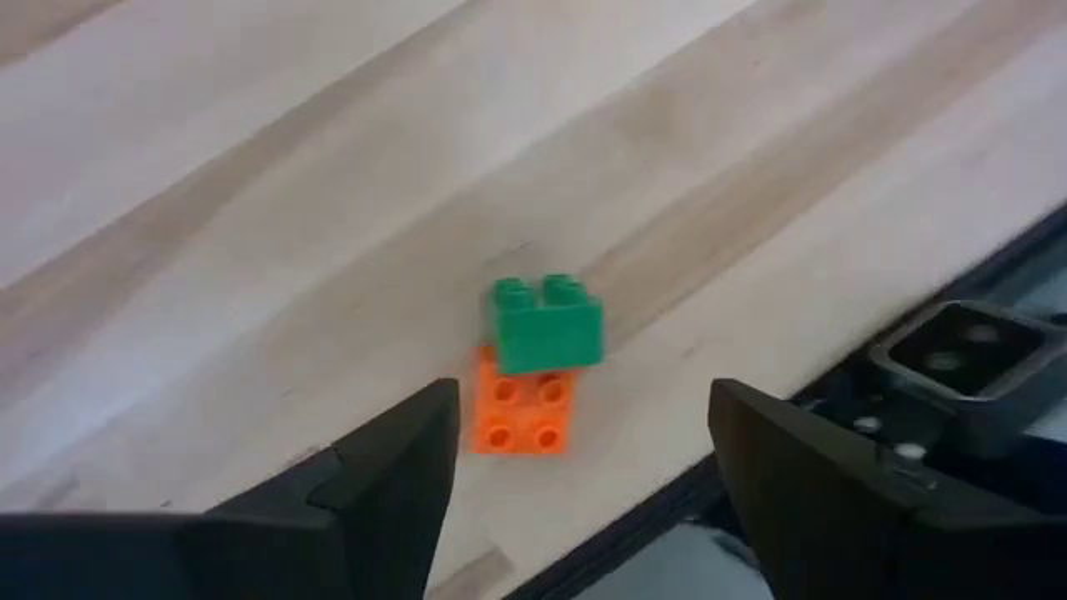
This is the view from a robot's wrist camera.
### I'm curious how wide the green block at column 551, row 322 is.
I'd estimate 1.3 in.

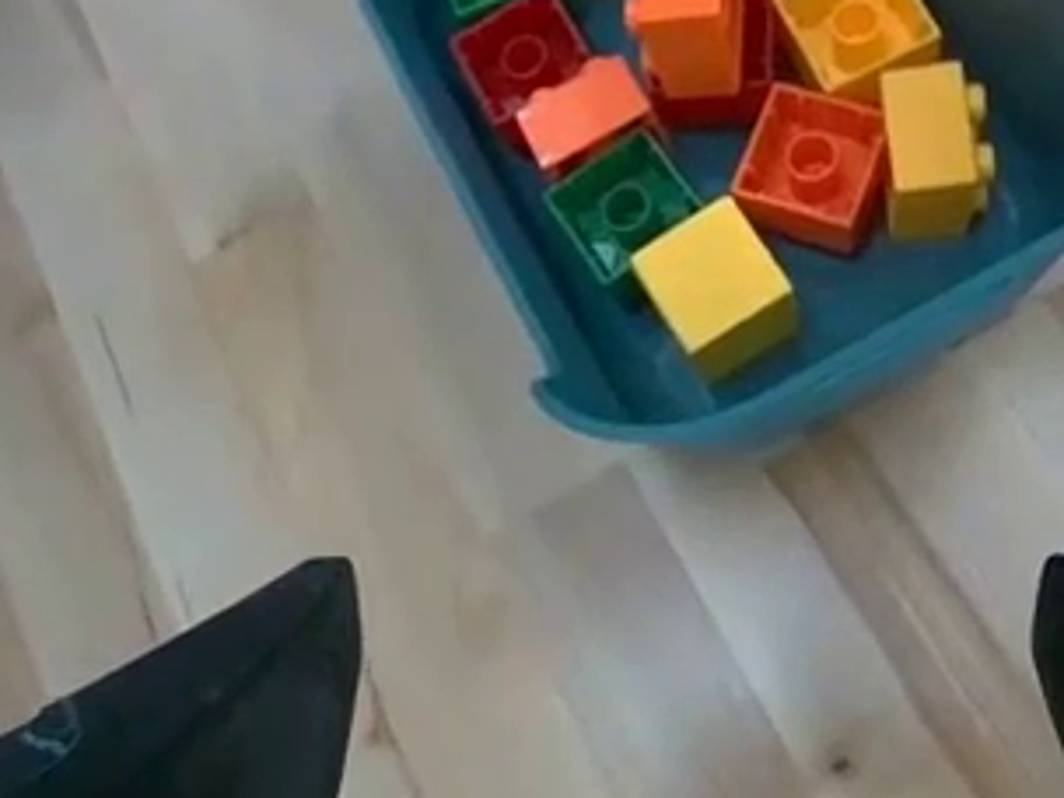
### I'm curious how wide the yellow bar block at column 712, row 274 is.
I'd estimate 1.2 in.

